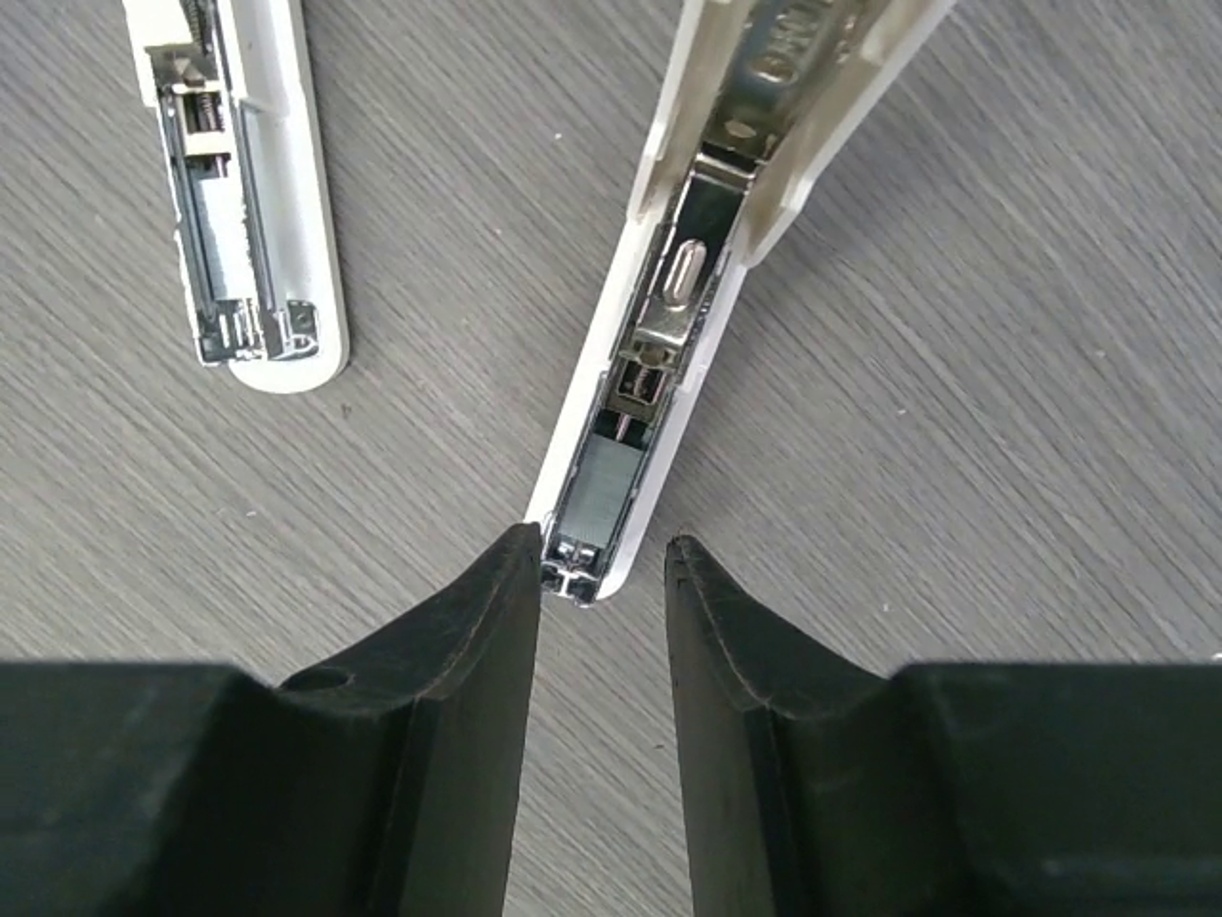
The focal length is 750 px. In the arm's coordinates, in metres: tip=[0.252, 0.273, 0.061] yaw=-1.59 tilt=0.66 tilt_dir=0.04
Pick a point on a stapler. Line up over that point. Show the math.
Stapler: pixel (222, 65)
Where the gripper would land: (606, 516)
Offset right in the image: about -0.075 m
Offset up in the image: about 0.093 m
Image right, in the arm's axes = (cos(yaw), sin(yaw)) = (cos(-1.59), sin(-1.59)) = (-0.019, -1.000)
Image up, in the arm's axes = (-sin(yaw), cos(yaw)) = (1.000, -0.019)
Move = offset right * image right + offset up * image up = -0.075 * (-0.019, -1.000) + 0.093 * (1.000, -0.019) = (0.094, 0.073) m
New position = tip + move = (0.252, 0.273) + (0.094, 0.073) = (0.346, 0.346) m
Length of the move = sqrt(0.094^2 + 0.073^2) = 0.119 m
Lined up to begin with (within 0.02 m)? 0.119 >= 0.02, so no
